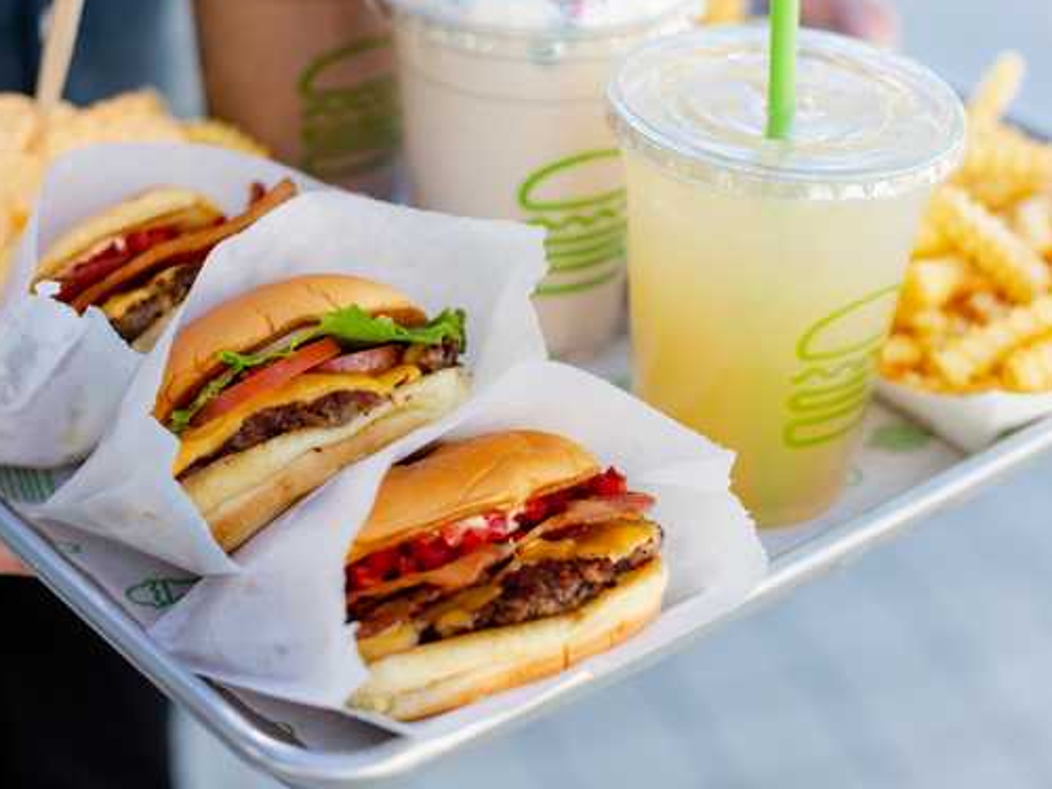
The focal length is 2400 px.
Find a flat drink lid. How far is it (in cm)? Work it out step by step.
Location: (834, 114)
Edges: (611, 93), (960, 135)
Apparent span = sqrt((960 - 611)**2 + (135 - 93)**2) = 352 px
Physical span ~ 10.1 cm
Depth = focal length * physical span / apparent span = 2400 * 10.1 / 352 = 68.9 cm
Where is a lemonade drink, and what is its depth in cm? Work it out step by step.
Location: (773, 243)
Edges: (760, 520), (764, 32)
Apparent span = sqrt((764 - 760)**2 + (520 - 32)**2) = 488 px
Physical span ~ 14.0 cm
Depth = focal length * physical span / apparent span = 2400 * 14.0 / 488 = 68.9 cm
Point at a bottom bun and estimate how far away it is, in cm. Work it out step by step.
Location: (510, 651)
Edges: (350, 705), (661, 596)
Apparent span = sqrt((661 - 350)**2 + (705 - 596)**2) = 330 px
Physical span ~ 8.3 cm
Depth = focal length * physical span / apparent span = 2400 * 8.3 / 330 = 60.4 cm
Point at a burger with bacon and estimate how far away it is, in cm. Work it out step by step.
Location: (497, 571)
Edges: (358, 642), (644, 495)
Apparent span = sqrt((644 - 358)**2 + (642 - 495)**2) = 322 px
Physical span ~ 8.3 cm
Depth = focal length * physical span / apparent span = 2400 * 8.3 / 322 = 61.9 cm
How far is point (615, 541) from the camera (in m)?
0.621
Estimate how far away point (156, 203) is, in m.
0.733
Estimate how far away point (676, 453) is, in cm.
65.3
